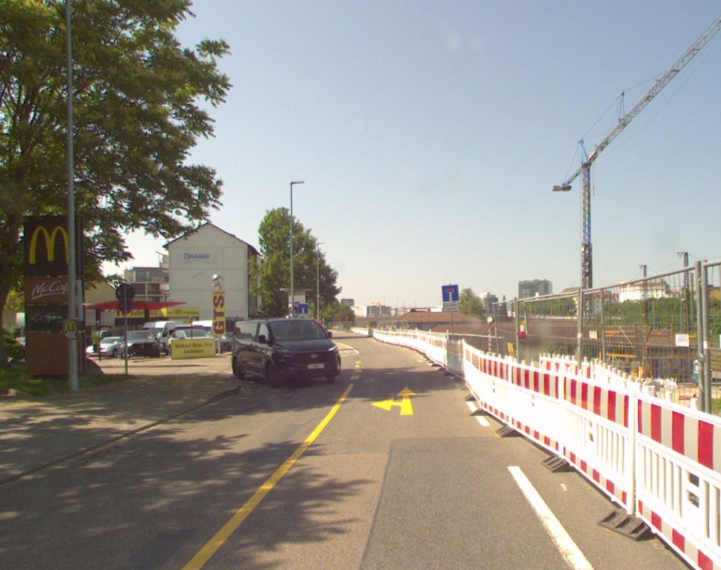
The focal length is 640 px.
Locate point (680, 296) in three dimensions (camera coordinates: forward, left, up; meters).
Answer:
(4.83, -2.50, -0.09)

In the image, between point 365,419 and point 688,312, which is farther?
point 365,419

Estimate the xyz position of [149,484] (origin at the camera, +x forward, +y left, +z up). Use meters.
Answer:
(6.85, 2.20, -2.10)

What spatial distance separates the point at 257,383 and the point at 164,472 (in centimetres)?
1244

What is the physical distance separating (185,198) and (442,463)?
16.4m

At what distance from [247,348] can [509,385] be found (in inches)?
496

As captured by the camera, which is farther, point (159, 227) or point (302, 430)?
point (159, 227)

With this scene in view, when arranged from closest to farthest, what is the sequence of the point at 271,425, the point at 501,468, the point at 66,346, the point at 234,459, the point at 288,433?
the point at 501,468 → the point at 234,459 → the point at 288,433 → the point at 271,425 → the point at 66,346

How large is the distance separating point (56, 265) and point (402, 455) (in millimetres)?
13427

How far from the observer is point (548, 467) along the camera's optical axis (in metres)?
6.66

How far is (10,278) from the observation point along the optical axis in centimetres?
1882

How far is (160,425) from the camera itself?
11636mm

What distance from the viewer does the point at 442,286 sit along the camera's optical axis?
917 inches

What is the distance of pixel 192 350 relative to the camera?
1442 inches

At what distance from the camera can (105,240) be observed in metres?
20.3

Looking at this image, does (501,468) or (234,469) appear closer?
(501,468)

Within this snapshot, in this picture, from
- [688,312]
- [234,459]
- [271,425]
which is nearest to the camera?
[688,312]

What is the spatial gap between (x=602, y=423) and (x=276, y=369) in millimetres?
13471

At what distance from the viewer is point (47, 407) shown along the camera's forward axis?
13537 millimetres

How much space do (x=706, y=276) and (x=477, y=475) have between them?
3.06 m

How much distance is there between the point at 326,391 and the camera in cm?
1619

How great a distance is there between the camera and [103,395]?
15351mm

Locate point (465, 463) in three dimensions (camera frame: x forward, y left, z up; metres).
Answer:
(7.01, -1.20, -1.99)
